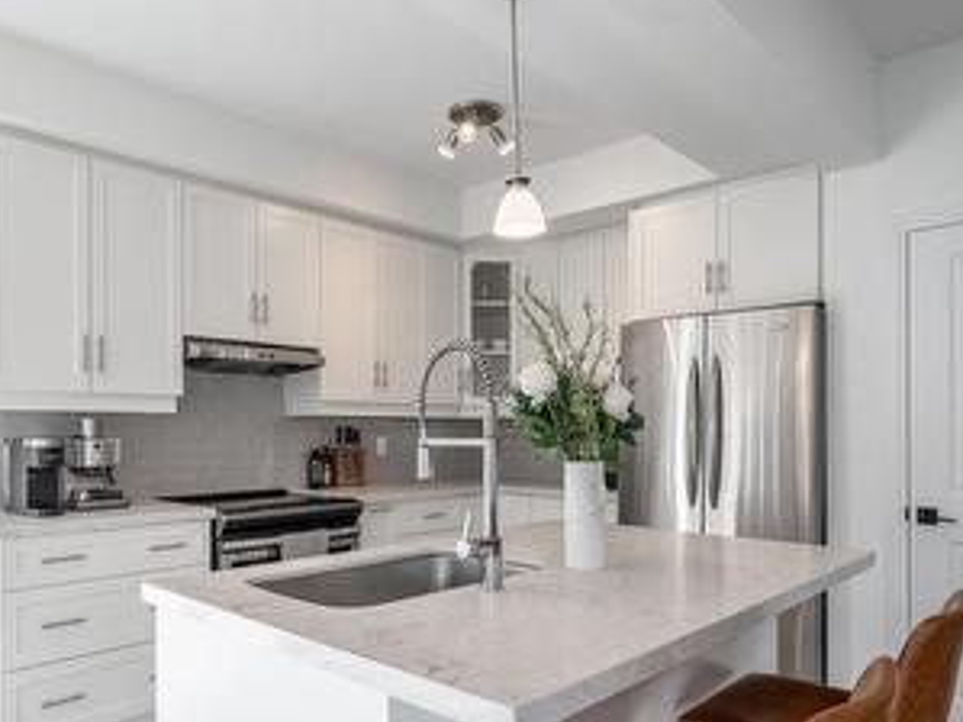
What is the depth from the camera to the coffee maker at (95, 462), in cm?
304.1
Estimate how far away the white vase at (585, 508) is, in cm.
179.8
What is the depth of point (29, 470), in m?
2.957
